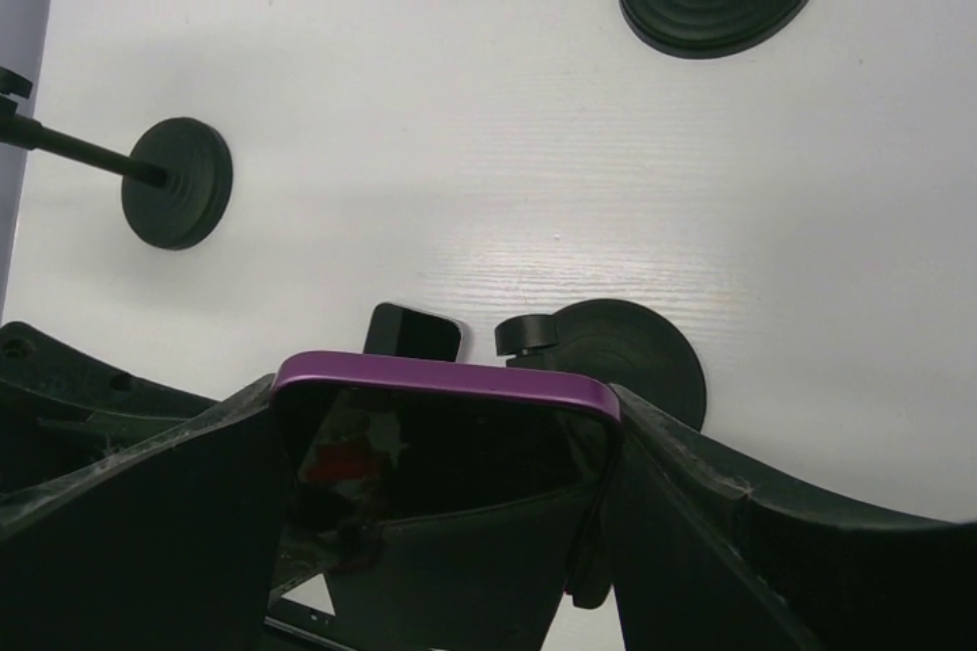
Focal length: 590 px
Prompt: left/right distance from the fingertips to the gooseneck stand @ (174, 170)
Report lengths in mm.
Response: left by 230

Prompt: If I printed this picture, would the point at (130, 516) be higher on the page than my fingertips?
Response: no

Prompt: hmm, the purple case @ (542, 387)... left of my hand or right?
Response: right

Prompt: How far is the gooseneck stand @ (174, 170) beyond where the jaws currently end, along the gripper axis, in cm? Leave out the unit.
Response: 32.1

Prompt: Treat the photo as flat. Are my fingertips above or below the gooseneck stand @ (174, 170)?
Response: below

